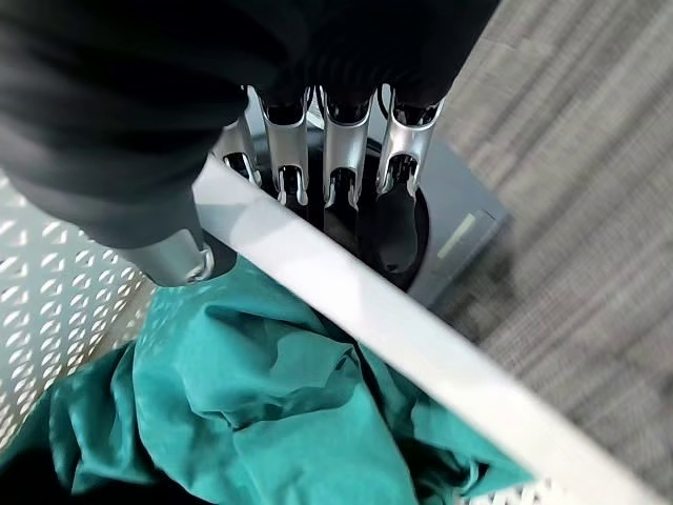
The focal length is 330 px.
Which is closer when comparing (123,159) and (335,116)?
(123,159)

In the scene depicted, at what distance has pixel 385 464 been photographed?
0.439 feet

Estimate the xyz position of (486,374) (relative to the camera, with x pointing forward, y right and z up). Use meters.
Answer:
(0.090, 0.045, -0.029)

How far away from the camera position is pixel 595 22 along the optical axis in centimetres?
63.3

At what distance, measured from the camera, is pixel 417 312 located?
0.321 ft

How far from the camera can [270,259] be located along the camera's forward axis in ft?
0.30

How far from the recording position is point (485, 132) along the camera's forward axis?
75.6 cm

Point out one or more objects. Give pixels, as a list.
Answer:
- teal cloth (263, 411)

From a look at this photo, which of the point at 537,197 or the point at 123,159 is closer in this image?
the point at 123,159

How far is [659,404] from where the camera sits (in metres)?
0.49

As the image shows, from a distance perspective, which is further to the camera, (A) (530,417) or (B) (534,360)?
(B) (534,360)

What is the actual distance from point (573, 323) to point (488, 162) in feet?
1.23

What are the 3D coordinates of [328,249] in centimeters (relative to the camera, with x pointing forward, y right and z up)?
(9.1, 0.2, 0.5)

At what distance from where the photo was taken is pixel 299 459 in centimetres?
12.9

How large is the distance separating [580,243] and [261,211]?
70.5 cm

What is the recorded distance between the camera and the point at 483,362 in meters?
0.09

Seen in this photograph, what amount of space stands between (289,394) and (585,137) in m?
0.77

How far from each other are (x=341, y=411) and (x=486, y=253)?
60.7 centimetres
